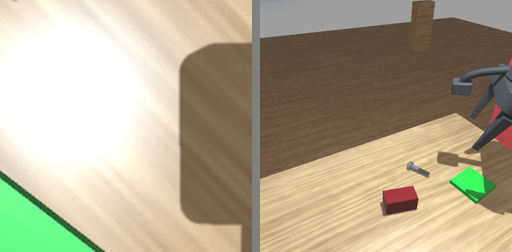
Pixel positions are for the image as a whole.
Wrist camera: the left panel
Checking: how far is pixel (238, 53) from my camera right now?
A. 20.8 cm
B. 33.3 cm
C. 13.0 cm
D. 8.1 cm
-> A. 20.8 cm
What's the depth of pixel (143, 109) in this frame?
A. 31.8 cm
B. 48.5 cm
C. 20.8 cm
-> C. 20.8 cm
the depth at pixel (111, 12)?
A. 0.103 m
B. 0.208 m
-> B. 0.208 m
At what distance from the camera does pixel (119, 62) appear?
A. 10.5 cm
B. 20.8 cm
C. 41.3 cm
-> B. 20.8 cm
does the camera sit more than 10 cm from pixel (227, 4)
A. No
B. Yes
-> B. Yes
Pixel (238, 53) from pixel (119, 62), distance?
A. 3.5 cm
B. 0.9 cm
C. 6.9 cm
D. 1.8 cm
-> A. 3.5 cm
